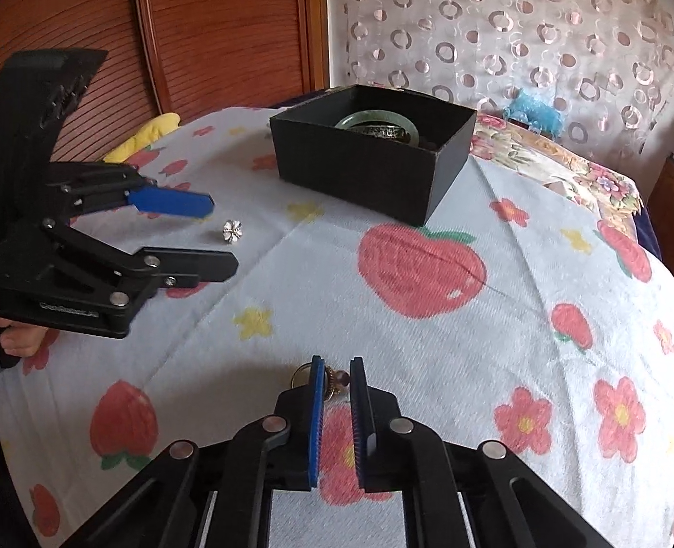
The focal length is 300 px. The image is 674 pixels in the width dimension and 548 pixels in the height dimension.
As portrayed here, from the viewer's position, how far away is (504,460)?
57 millimetres

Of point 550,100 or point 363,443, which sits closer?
point 363,443

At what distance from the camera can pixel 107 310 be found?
0.085 m

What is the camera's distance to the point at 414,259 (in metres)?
0.174

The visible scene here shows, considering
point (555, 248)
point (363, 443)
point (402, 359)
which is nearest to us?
point (363, 443)

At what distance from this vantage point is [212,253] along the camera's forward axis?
0.457ft

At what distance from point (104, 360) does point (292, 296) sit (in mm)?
123

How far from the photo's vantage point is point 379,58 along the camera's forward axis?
170.5cm

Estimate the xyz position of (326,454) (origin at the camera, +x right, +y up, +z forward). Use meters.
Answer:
(-0.004, -0.073, 0.105)

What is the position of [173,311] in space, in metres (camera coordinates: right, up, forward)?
(-0.095, -0.021, 0.155)

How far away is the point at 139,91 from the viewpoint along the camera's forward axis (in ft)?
2.043

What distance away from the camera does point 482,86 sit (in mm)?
1479

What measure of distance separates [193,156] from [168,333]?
0.230 m

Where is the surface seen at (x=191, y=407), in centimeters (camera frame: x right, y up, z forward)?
(-6.8, -6.1, 11.8)

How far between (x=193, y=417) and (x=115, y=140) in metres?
0.910

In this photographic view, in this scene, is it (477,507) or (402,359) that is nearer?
(477,507)

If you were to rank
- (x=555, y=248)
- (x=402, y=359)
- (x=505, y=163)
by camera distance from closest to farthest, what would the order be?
(x=402, y=359) < (x=555, y=248) < (x=505, y=163)

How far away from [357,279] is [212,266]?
0.256 feet

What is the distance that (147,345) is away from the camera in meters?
0.140

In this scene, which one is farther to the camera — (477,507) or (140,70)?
(140,70)

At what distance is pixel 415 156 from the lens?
0.158m

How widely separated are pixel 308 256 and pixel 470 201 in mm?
135

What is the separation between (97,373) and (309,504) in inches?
5.47
